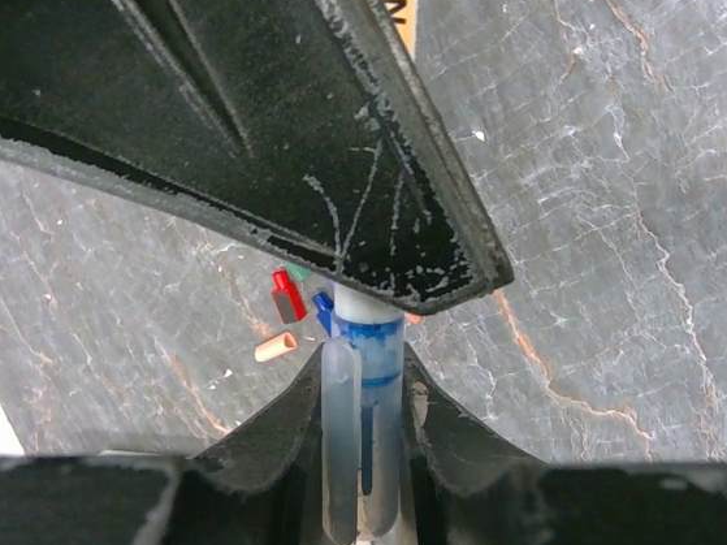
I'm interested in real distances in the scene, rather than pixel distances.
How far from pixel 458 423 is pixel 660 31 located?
225 millimetres

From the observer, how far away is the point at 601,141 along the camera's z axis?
0.26 metres

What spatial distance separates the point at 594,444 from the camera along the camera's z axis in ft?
1.05

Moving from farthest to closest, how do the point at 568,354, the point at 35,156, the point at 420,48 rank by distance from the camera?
the point at 568,354, the point at 420,48, the point at 35,156

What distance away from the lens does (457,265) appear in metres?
0.07

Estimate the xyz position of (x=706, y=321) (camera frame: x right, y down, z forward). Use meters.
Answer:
(0.169, 0.024, 0.271)

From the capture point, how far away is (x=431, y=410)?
9.4 centimetres

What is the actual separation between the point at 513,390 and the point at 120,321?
312 mm

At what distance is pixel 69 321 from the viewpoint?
0.48m

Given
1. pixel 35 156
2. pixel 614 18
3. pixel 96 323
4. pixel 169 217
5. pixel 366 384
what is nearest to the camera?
pixel 35 156

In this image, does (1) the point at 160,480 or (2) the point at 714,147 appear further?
(2) the point at 714,147

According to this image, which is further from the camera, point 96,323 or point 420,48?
point 96,323

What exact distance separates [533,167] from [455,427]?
0.22 m

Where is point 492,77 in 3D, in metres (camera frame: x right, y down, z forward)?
(0.063, -0.094, 0.273)

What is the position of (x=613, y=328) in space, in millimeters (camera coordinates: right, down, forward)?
(131, 29, 292)

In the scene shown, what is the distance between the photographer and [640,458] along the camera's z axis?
312 millimetres

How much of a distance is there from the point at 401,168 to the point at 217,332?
1.193 ft

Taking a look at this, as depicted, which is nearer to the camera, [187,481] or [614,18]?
[187,481]

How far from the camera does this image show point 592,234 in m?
0.28

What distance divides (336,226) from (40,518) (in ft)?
0.17

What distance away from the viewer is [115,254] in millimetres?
428

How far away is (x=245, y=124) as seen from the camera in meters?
0.07

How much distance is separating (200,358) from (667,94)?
0.35 meters
